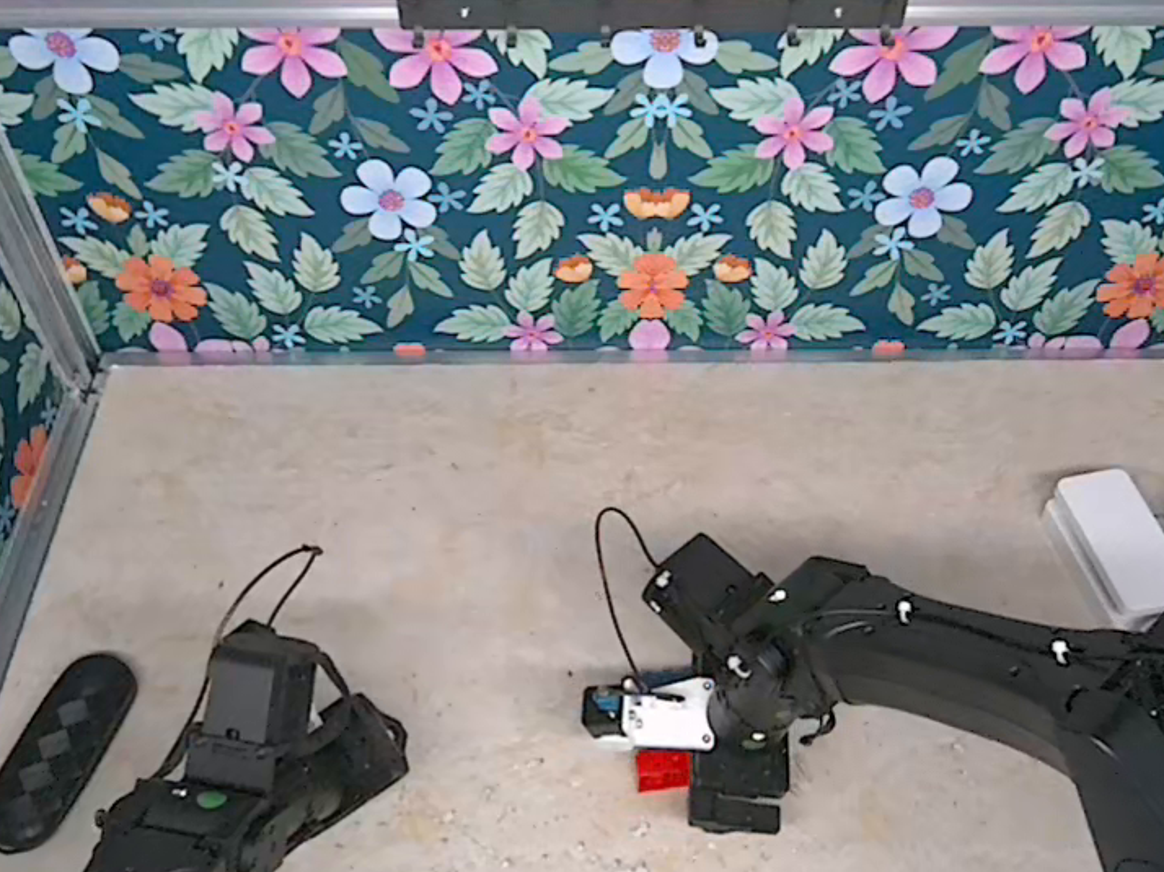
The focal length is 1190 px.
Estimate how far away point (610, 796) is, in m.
0.929
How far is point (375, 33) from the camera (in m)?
0.988
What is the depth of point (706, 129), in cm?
106.2
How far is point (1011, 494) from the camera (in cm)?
111.9
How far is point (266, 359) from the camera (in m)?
1.264
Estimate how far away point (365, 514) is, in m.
1.111
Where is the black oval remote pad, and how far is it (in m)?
(85, 713), 0.942 m
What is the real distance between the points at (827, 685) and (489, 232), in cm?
63.1
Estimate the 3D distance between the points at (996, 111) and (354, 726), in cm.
75.3
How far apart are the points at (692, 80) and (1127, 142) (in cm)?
39.9
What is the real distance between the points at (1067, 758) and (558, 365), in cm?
77.7
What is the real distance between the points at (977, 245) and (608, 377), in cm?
38.2
